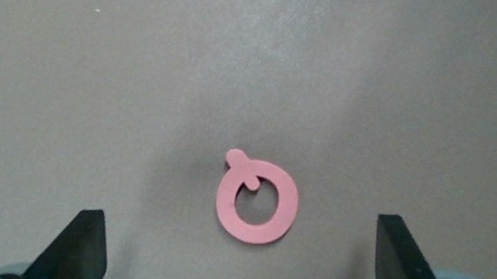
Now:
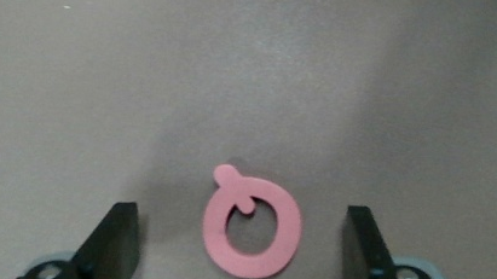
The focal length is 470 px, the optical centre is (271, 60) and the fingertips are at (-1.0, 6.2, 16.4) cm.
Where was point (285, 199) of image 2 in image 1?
[286, 179]
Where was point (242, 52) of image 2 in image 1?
[250, 54]
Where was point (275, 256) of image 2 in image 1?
[275, 226]
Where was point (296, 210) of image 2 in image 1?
[294, 188]
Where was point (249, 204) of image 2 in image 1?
[255, 183]
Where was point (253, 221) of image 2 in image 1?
[258, 197]
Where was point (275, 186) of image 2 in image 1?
[276, 168]
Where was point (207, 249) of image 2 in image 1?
[219, 217]
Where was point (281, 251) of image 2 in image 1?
[281, 222]
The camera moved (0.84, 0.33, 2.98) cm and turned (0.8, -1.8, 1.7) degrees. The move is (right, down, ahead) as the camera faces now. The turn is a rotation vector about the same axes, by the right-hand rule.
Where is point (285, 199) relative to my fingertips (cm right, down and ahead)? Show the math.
Match in image 1: (286, 179)
Lens distortion: small
Corrected for the turn = (286, 179) rotated by (-0.8, 1.8, -1.7) degrees = (305, 185)
Parallax in x = 305 − 285 = 20 px
Pixels from centre = 305 − 271 = 34 px
Depth = (focal length × move right − pixels from centre × move ahead) ÷ parallax = (470 × 0.84 − 34 × 2.98) ÷ 20 = (394.8 − 101.32) ÷ 20 = 293.48 ÷ 20 = 14.7 cm
Right of the camera = (x − centre x) × depth ÷ focal length = (285 − 271) × 14.7 ÷ 470 = 0.4 cm
Down from the camera = (y − centre y) × depth ÷ focal length = (199 − 60) × 14.7 ÷ 470 = 4.3 cm
From the fingertips = (right, down, depth) − fingertips = (0.4, 4.3, 14.7) − (-1.0, 6.2, 16.4) = (1.4, -1.9, -1.7) cm
Between the fingers? no
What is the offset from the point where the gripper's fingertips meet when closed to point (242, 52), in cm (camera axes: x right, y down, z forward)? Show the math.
Match in image 1: (250, 54)
Lens distortion: small
Corrected for the turn = (250, 54) rotated by (-0.8, 1.8, -1.7) degrees = (265, 61)
Parallax in x = 265 − 242 = 23 px
Pixels from centre = 265 − 271 = -6 px
Depth = (focal length × move right − pixels from centre × move ahead) ÷ parallax = (470 × 0.84 − (-6) × 2.98) ÷ 23 = (394.8 − (-17.88)) ÷ 23 = 412.68 ÷ 23 = 17.9 cm
Right of the camera = (x − centre x) × depth ÷ focal length = (242 − 271) × 17.9 ÷ 470 = -1.1 cm
Down from the camera = (y − centre y) × depth ÷ focal length = (52 − 60) × 17.9 ÷ 470 = -0.3 cm
From the fingertips = (right, down, depth) − fingertips = (-1.1, -0.3, 17.9) − (-1.0, 6.2, 16.4) = (-0.1, -6.5, 1.5) cm
Between the fingers? no
